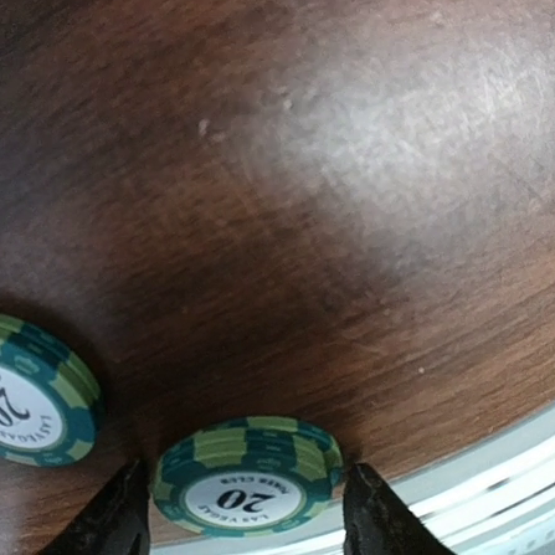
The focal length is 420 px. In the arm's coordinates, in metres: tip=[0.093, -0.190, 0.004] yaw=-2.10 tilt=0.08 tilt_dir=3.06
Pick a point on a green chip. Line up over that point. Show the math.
Green chip: at (0, 386)
Spot straight below the gripper: (246, 486)
Error right in the image ≈ -0.047 m
Error up in the image ≈ 0.039 m
Image right, in the arm's axes = (cos(yaw), sin(yaw)) = (cos(-2.10), sin(-2.10)) = (-0.505, -0.863)
Image up, in the arm's axes = (-sin(yaw), cos(yaw)) = (0.863, -0.505)
Move = error right · image right + error up · image up = -0.047 · (-0.505, -0.863) + 0.039 · (0.863, -0.505) = (0.057, 0.021) m
New position = tip + move = (0.093, -0.190) + (0.057, 0.021) = (0.150, -0.169) m
Length of the move = √(0.057² + 0.021²) = 0.061 m
Lined up to begin with (within 0.02 m)? 0.061 ≥ 0.02, so no
